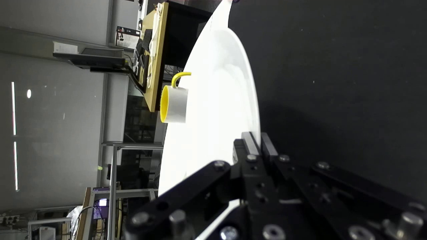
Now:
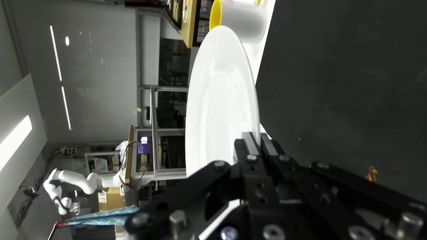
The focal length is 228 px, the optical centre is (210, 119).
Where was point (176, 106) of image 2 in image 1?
[142, 162]
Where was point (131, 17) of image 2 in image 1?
[101, 75]
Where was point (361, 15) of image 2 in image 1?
[272, 125]
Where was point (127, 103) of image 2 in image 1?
[89, 159]
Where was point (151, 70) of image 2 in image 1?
[117, 125]
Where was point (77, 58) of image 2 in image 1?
[37, 113]
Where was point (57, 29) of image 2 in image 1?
[20, 81]
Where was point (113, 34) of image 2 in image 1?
[81, 90]
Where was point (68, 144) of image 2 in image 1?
[9, 210]
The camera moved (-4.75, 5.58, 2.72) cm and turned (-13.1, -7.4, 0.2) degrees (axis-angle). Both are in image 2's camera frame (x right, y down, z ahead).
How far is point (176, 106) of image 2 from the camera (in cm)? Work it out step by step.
Same point in image 1: (142, 162)
Lens distortion: small
Corrected for the turn = (142, 162) rotated by (13.1, 7.4, -0.2) degrees = (174, 109)
Disparity in y = 109 - 106 = 3 px, too small to triangulate
Estimated depth: about 446.0 cm
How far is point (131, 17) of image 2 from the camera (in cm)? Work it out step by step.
Same point in image 1: (101, 75)
Lens distortion: small
Corrected for the turn = (101, 75) rotated by (13.1, 7.4, -0.2) degrees = (129, 22)
Disparity in y = 22 - 17 = 5 px, too small to triangulate
Estimated depth: about 354.5 cm
